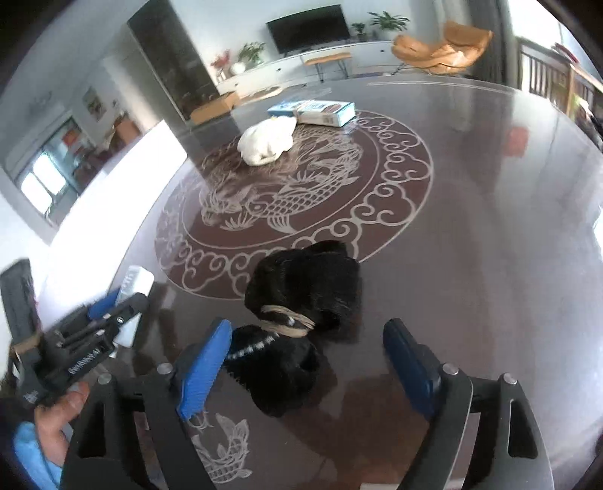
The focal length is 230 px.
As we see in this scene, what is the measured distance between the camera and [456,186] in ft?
0.552

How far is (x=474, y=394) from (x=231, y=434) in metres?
0.142

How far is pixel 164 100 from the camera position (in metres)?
2.579

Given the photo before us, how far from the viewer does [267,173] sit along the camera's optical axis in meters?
0.256

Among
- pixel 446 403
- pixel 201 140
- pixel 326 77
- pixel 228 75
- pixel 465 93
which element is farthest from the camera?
pixel 228 75

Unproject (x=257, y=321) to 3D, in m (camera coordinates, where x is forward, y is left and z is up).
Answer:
(0.157, 0.033, -0.044)

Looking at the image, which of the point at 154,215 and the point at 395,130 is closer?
the point at 395,130

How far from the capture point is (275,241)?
193 millimetres

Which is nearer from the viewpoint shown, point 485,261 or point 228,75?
point 485,261

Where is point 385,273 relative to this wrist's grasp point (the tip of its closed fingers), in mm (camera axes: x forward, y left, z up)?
(19, -52, 27)

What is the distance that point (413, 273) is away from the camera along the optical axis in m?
0.142

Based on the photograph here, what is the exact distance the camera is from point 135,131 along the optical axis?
281.9 cm

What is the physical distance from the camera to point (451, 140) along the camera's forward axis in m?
0.204

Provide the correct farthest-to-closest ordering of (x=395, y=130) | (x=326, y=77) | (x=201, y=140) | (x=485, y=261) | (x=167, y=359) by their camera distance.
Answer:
(x=326, y=77) → (x=201, y=140) → (x=395, y=130) → (x=167, y=359) → (x=485, y=261)

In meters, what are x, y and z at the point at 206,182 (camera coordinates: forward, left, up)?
(0.299, 0.142, 0.109)

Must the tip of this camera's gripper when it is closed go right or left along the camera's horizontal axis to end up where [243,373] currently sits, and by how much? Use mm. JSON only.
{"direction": "left", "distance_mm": 35}

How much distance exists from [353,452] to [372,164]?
0.782 ft

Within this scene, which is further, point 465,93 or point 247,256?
point 465,93

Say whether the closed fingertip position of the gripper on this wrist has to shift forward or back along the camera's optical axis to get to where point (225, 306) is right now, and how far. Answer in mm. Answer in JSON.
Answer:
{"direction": "forward", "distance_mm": 43}

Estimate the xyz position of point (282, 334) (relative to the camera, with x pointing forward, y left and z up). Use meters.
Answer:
(0.117, 0.012, -0.040)

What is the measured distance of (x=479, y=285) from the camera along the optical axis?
0.395ft

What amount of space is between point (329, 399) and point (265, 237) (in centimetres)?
13.9

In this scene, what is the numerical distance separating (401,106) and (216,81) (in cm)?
325.2

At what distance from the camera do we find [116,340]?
15.8 cm

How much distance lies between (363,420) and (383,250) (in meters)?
0.113

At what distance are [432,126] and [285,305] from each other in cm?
27.9

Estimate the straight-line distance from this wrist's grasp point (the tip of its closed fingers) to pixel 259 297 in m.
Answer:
0.031
